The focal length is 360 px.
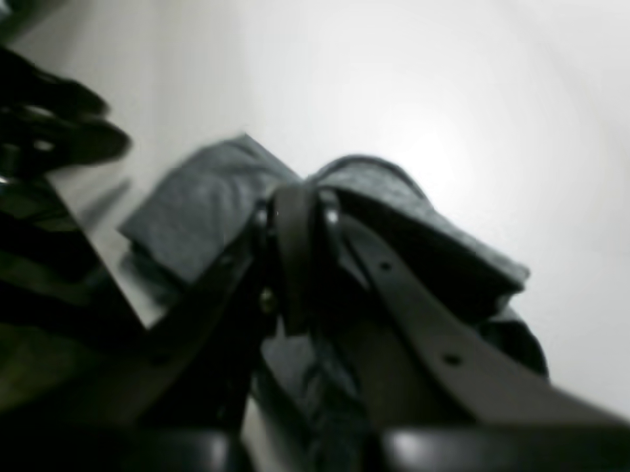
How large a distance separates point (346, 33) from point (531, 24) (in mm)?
171

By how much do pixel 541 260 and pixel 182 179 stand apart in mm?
276

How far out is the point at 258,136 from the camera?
0.33 m

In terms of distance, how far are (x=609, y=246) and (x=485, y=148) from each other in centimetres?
10.8

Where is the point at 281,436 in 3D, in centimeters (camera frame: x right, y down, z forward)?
(-2.2, 12.8, 22.8)

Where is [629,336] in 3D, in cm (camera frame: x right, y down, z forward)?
(19.2, 6.2, 22.1)

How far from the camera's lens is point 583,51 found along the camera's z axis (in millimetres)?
309

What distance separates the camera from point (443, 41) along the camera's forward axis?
340mm

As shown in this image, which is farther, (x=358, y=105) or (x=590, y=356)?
(x=358, y=105)

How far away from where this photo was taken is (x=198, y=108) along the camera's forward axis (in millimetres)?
358

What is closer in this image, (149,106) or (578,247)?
(578,247)

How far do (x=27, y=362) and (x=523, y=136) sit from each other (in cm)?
139.0

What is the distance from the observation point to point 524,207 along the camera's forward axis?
0.26 metres

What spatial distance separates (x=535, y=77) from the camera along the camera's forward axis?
0.31 metres

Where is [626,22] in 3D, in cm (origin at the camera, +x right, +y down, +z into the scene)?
(27.2, -18.7, 31.4)

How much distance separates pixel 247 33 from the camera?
39.0 centimetres

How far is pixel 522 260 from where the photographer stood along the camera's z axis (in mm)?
249

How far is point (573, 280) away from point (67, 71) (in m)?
0.55

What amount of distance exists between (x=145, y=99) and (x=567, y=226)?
15.75 inches

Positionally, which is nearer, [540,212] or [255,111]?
[540,212]

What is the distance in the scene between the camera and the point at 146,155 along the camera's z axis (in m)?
0.34
